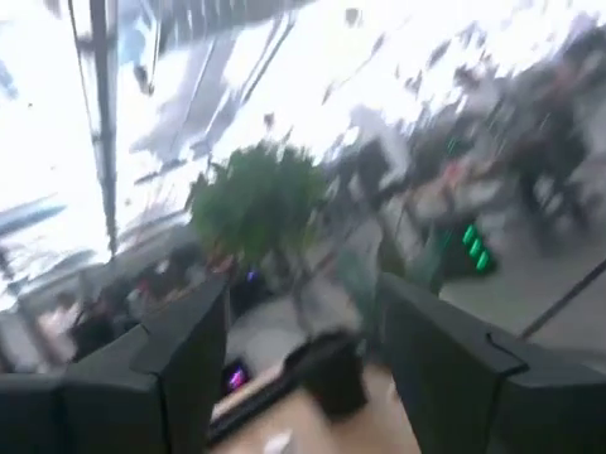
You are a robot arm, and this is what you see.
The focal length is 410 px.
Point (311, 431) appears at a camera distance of sixty-two centimetres.
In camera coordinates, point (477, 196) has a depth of three hundred eighty-two centimetres.
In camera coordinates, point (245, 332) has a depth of five hundred centimetres.
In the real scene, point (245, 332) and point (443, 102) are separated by three hundred thirty-seven centimetres, point to point.
